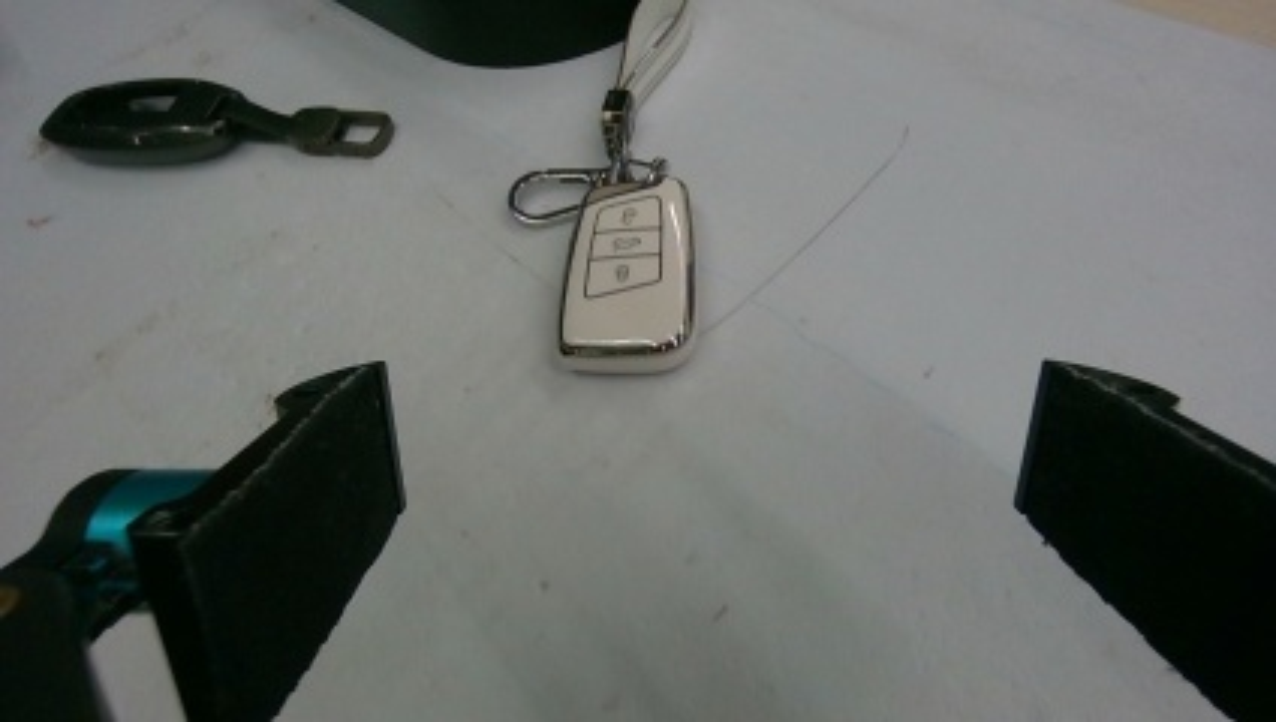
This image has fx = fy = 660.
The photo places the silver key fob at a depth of 185mm.
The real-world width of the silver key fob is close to 37mm.
